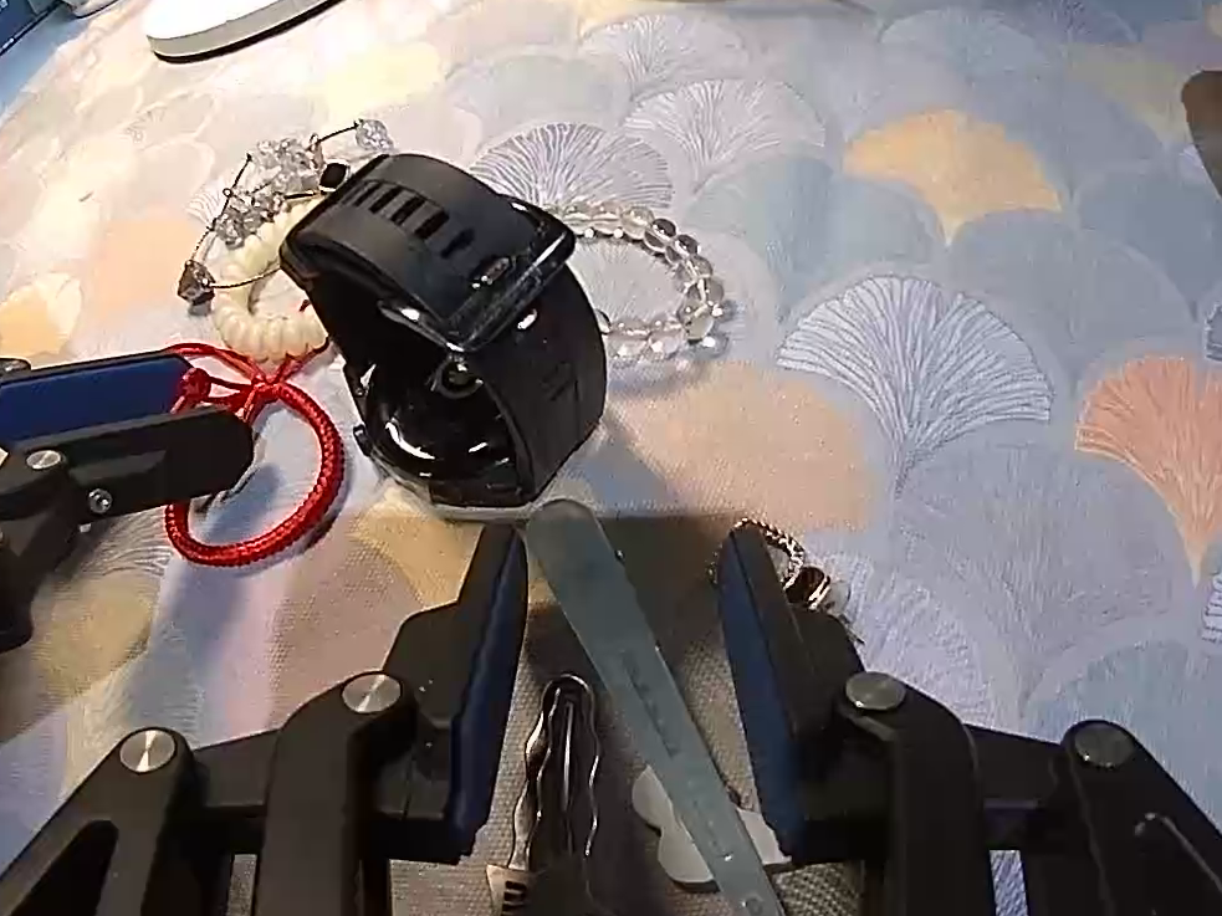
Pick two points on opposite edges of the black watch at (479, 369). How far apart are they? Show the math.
True size ≈ 6.6 cm
Edge pixels: (388, 156), (537, 503)
Size in the image = √((537 − 388)² + (503 − 156)²) = 378 px
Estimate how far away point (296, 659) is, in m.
0.131
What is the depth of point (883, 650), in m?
0.118
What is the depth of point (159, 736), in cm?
6.6
